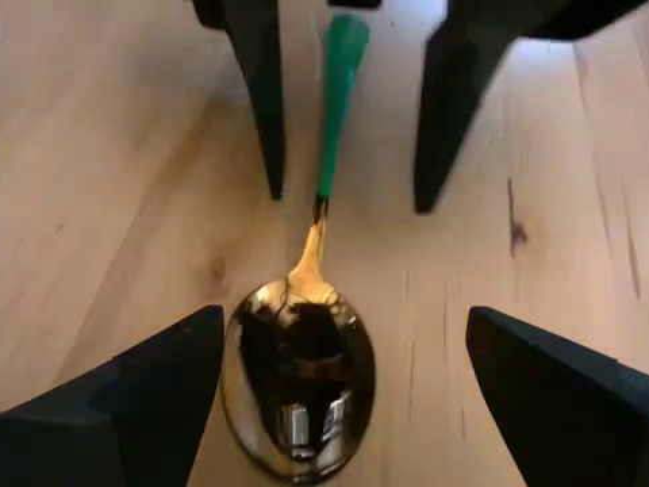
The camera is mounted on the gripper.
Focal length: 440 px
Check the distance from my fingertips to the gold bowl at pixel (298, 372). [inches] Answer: 0.9
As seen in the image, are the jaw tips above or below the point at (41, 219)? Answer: below
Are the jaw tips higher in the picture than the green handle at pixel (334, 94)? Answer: no
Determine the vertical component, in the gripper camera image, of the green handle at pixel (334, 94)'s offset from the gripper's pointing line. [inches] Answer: up 2.1
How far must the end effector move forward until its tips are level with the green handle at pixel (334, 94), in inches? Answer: 3.6
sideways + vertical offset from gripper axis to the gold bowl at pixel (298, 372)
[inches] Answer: left 0.4 / down 0.8
